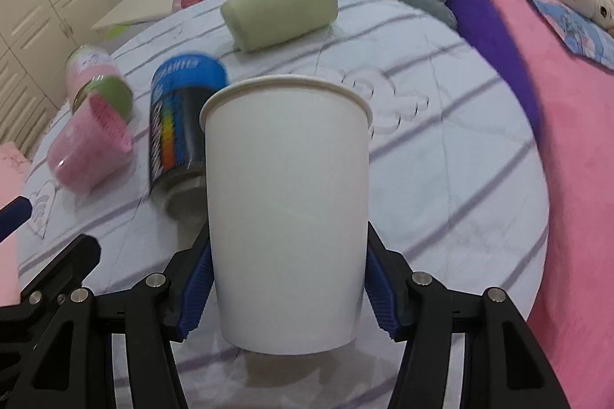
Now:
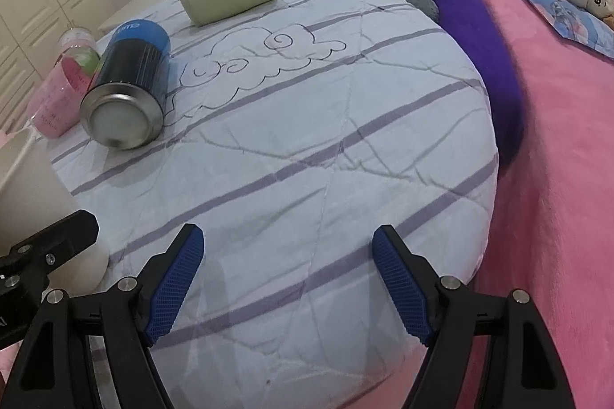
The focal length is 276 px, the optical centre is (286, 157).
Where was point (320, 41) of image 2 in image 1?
[400, 93]
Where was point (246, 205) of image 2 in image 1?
hidden
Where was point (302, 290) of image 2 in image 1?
hidden
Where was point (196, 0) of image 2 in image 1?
[249, 26]
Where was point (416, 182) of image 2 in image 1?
[505, 253]
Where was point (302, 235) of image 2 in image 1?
hidden
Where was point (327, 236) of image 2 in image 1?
hidden
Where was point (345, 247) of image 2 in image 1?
hidden
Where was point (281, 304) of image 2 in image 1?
hidden
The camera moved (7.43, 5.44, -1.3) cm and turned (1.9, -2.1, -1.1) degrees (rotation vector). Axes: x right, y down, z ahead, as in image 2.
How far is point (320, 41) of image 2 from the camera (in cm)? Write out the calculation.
In image 1: (400, 93)
Lens distortion: too large to triangulate
Estimated depth ≈ 21.8 cm
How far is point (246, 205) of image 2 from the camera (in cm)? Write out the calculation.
In image 1: hidden, so can't triangulate
Estimated depth ≈ 14.0 cm
